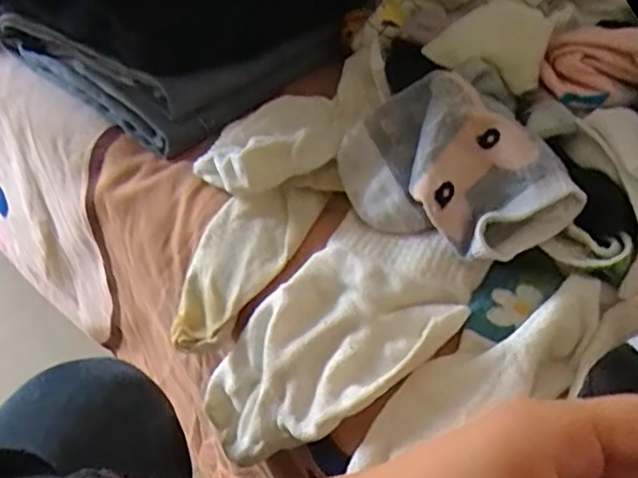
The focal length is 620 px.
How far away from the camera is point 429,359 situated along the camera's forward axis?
303 mm

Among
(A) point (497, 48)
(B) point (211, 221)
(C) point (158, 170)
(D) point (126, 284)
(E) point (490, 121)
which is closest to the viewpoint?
(E) point (490, 121)

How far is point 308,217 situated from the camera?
1.202ft

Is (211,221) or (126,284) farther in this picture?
(126,284)

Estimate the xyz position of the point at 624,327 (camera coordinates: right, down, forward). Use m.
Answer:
(0.146, 0.043, 0.296)

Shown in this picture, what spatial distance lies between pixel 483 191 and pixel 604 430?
6.26 inches

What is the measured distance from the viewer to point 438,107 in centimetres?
31.2

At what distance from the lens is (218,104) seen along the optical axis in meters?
0.432

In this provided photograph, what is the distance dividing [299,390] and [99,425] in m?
0.119

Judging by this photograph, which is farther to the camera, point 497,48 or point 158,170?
point 158,170

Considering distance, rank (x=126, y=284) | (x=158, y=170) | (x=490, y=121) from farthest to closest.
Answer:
(x=126, y=284) > (x=158, y=170) > (x=490, y=121)

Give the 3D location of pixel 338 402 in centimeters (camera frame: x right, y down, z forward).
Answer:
(1.0, 8.0, 30.4)

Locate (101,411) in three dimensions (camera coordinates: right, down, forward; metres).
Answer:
(-0.123, 0.097, 0.350)

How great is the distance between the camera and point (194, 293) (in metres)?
0.367

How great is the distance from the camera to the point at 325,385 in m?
0.311

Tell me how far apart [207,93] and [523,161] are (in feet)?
0.746

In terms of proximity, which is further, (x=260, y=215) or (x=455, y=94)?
(x=260, y=215)

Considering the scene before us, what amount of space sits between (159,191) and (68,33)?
0.139 m

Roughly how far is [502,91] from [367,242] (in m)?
0.113

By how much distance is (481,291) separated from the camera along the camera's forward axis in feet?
1.037

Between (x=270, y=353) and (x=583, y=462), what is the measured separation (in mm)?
187

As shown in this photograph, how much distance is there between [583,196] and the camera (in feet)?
0.950

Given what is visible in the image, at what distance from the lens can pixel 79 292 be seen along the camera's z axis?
59.9 cm
